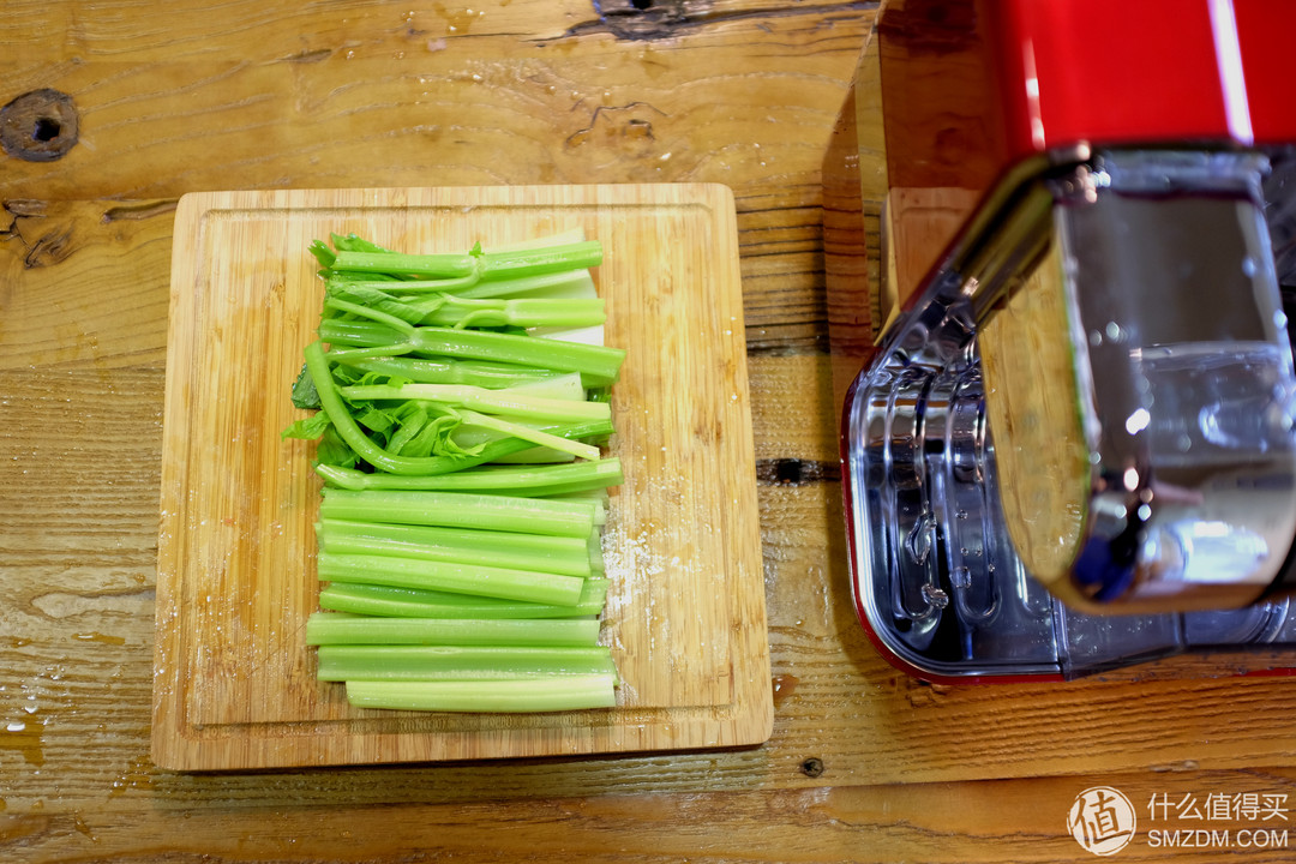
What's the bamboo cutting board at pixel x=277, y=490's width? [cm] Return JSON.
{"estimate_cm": 29.2}
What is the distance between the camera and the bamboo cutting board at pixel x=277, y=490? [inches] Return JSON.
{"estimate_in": 23.3}
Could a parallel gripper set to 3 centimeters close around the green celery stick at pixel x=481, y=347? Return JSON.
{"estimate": true}
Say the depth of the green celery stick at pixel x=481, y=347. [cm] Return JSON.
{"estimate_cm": 58.4}
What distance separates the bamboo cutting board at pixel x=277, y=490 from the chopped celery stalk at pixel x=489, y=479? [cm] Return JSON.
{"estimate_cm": 10.9}
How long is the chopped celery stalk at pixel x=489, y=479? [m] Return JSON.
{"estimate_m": 0.141}
